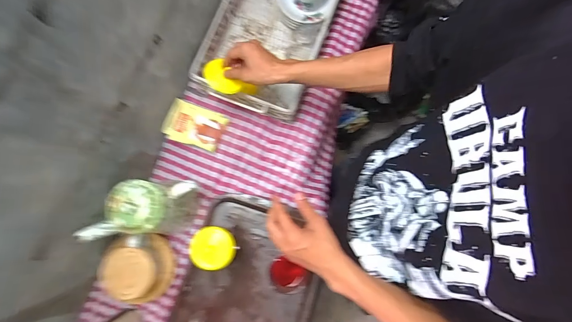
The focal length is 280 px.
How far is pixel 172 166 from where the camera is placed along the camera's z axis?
704mm

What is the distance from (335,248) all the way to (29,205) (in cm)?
44.5

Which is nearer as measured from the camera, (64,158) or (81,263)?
(64,158)

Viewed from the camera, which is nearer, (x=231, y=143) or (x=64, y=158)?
(x=64, y=158)

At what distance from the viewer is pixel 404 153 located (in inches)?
14.00

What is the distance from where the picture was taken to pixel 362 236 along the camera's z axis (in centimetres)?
44.7

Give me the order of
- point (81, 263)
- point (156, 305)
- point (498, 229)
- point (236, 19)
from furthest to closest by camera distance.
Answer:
point (236, 19) → point (156, 305) → point (81, 263) → point (498, 229)

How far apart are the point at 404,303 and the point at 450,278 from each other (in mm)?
146

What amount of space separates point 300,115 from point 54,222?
1.696 feet

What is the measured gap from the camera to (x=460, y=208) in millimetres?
267

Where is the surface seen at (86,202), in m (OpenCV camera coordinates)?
(-0.367, 0.077, 0.516)

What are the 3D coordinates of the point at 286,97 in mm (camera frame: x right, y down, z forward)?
(2, -159, 701)

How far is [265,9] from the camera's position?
75.2 cm

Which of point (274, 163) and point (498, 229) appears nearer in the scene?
point (498, 229)

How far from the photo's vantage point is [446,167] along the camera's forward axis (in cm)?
29.7

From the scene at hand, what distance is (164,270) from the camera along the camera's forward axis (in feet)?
2.057

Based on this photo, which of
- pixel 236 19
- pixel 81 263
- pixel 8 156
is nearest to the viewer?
pixel 8 156

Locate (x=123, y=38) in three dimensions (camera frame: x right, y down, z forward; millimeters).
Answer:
(-263, -198, 455)

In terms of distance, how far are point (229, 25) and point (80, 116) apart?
450 mm

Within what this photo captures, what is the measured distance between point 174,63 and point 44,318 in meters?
0.557

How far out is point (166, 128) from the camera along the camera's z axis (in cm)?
67.4

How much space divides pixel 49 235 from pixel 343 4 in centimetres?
82.2

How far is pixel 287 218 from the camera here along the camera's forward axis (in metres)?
0.423
